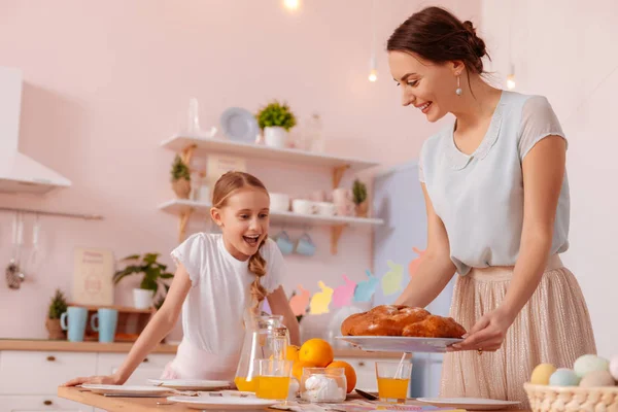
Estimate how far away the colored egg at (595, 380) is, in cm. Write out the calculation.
Endpoints: (579, 383), (615, 382)
True size ≈ 4.5 cm
Size in pixels = √((615 − 579)² + (383 − 382)²) = 36 px
Focal length ≈ 780 px
Depth = focal length × true size / size in pixels = 780 × 4.5 / 36 = 97.5 cm
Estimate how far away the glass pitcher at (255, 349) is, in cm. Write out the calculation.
Endpoints: (272, 315), (255, 392)
True size ≈ 14.0 cm
Size in pixels = √((272 − 255)² + (392 − 315)²) = 79 px
Depth = focal length × true size / size in pixels = 780 × 14.0 / 79 = 138.2 cm
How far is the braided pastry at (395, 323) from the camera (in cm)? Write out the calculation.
Endpoints: (340, 326), (465, 330)
True size ≈ 20.1 cm
Size in pixels = √((465 − 340)² + (330 − 326)²) = 125 px
Depth = focal length × true size / size in pixels = 780 × 20.1 / 125 = 125.4 cm
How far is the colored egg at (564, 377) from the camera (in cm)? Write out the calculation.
Endpoints: (549, 378), (580, 377)
True size ≈ 3.8 cm
Size in pixels = √((580 − 549)² + (378 − 377)²) = 31 px
Depth = focal length × true size / size in pixels = 780 × 3.8 / 31 = 95.6 cm
